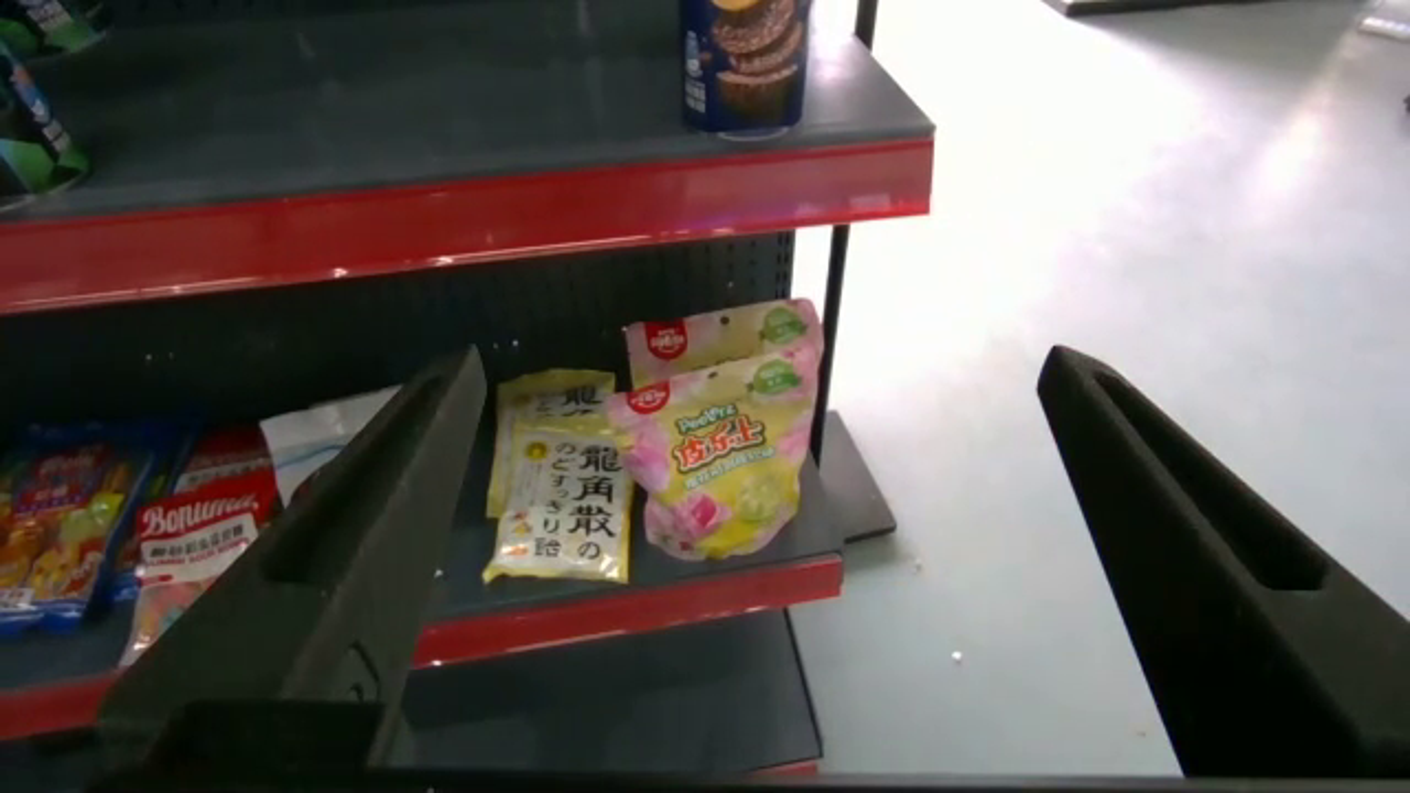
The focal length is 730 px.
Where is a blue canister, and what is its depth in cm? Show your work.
Position in the image: (745, 34)
Edges: (684, 68), (805, 68)
Size in the image = 805 - 684 = 121 px
Real size ~ 6.2 cm
Distance from the camera = focal length * real size / size in the image = 730 * 6.2 / 121 = 37.4 cm
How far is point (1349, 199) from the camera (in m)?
2.226
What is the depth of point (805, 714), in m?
1.005
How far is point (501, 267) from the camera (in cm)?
78.9
